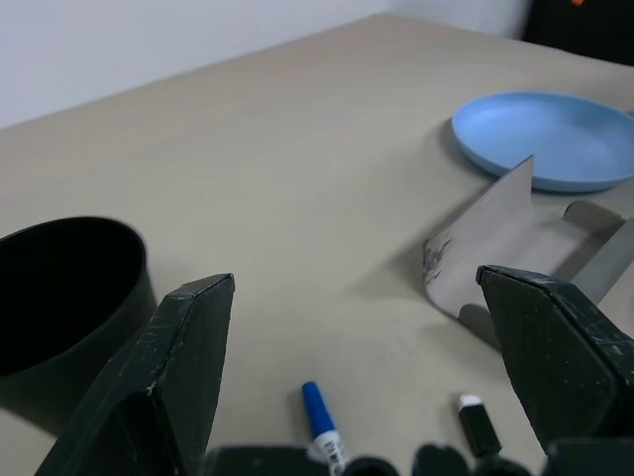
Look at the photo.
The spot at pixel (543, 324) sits 8cm from the camera.
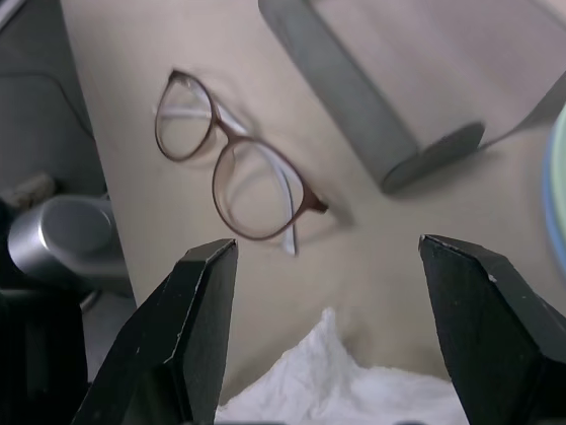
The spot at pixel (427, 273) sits 10cm from the camera.
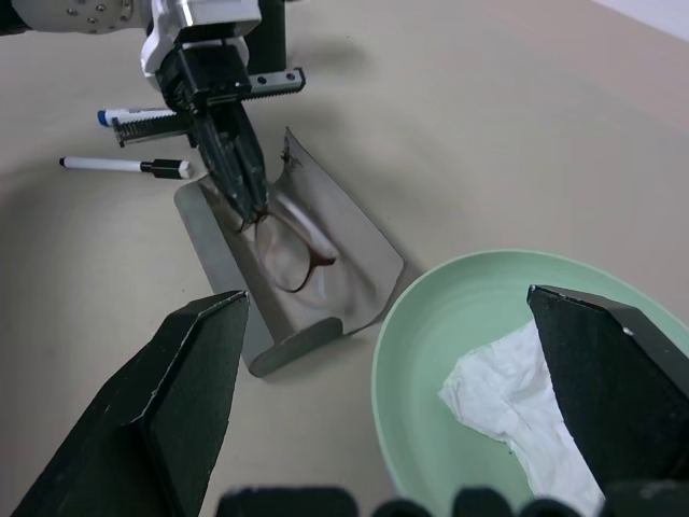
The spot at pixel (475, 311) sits 26cm from the camera.
